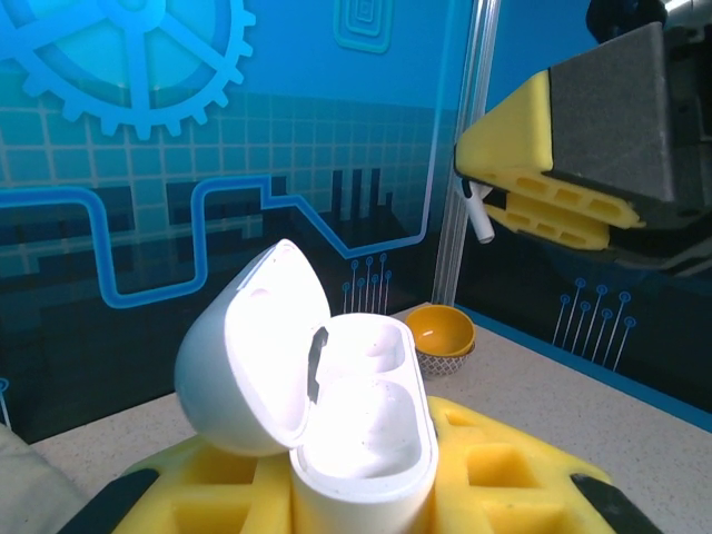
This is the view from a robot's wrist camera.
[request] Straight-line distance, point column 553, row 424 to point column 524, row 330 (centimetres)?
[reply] 29.2 centimetres
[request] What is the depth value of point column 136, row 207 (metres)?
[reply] 0.509 metres
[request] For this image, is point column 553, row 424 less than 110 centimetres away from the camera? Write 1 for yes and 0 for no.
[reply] 1
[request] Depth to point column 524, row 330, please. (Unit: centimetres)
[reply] 86.8 centimetres
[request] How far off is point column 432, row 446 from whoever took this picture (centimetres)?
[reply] 6.1 centimetres
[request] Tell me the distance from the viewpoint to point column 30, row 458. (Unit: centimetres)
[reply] 43.7 centimetres
